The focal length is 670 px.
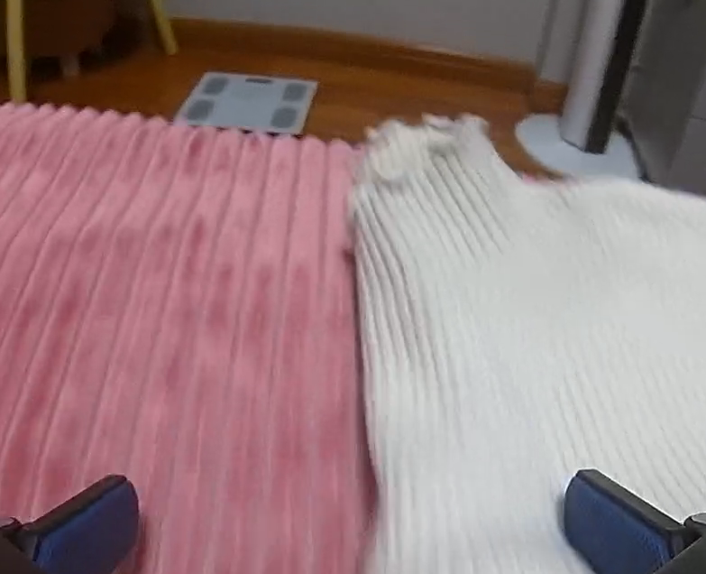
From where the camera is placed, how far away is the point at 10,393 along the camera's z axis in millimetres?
186

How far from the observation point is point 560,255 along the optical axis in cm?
20.4

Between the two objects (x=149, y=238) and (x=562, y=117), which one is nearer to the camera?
(x=149, y=238)

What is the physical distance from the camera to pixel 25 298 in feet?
0.702

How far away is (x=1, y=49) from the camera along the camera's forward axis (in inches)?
57.02

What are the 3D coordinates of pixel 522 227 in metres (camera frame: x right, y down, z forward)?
(0.054, -0.019, 0.210)

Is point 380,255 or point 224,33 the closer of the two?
point 380,255

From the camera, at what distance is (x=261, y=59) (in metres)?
1.570

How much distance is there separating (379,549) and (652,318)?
0.109 m

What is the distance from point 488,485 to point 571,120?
1319 millimetres

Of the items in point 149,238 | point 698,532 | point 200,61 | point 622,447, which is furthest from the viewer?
point 200,61

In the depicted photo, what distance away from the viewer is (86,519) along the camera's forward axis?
0.374ft

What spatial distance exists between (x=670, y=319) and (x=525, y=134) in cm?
127.1

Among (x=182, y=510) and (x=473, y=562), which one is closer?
(x=473, y=562)

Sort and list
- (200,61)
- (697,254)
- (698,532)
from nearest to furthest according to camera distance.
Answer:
(698,532) → (697,254) → (200,61)

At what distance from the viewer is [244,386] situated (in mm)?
200

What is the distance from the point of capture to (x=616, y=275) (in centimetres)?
19.8

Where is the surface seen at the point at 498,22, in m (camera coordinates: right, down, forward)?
(0.345, -0.633, 1.500)

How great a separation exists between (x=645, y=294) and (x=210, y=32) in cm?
160.7

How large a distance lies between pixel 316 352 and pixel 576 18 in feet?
4.708

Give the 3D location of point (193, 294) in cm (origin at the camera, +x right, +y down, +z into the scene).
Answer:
(-5.4, 0.2, 22.5)

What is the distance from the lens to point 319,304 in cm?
22.8

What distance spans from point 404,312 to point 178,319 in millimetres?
78
